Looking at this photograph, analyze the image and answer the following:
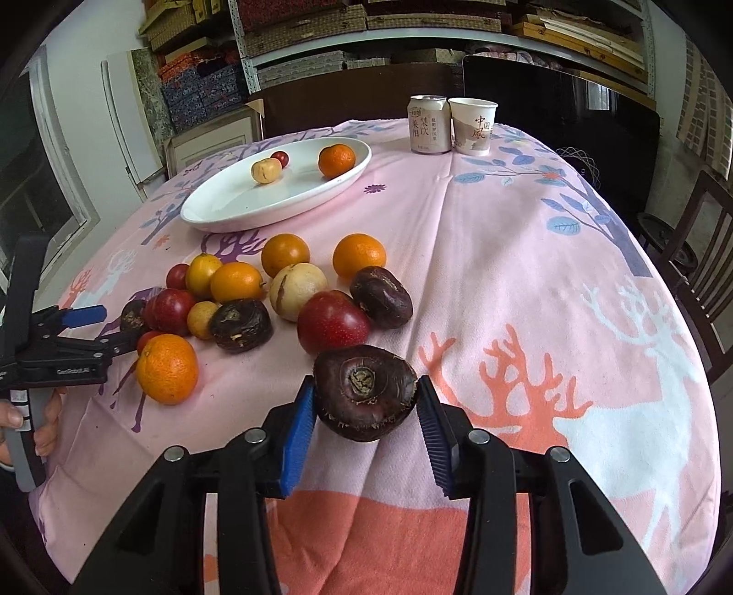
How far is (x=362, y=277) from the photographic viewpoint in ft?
0.52

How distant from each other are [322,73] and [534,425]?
4.415 feet

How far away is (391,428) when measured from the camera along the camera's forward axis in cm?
10.6

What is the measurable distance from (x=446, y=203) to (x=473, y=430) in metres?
0.24

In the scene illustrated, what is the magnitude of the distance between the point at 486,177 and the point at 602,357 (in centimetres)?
24.8

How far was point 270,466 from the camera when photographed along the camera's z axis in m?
0.07

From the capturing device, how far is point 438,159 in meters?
0.35

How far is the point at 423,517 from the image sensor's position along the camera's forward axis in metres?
0.10

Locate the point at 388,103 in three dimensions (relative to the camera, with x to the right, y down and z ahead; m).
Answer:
(0.081, -0.840, 0.905)

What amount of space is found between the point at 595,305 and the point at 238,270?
10.31 inches

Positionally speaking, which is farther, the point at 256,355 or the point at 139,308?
the point at 139,308

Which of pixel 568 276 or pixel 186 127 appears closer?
pixel 568 276

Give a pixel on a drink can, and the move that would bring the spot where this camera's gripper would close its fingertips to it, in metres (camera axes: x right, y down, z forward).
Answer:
(429, 124), offset (0.086, -0.303, 0.200)

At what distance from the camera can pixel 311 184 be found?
1.059ft

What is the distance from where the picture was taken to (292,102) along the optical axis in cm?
94.3

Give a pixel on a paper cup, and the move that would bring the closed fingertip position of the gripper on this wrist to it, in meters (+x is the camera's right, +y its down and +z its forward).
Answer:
[473, 126], offset (0.145, -0.295, 0.182)

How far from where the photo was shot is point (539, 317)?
161 millimetres

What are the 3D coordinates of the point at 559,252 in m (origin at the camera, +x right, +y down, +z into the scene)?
(0.158, -0.049, 0.191)

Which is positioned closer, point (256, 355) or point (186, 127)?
point (256, 355)
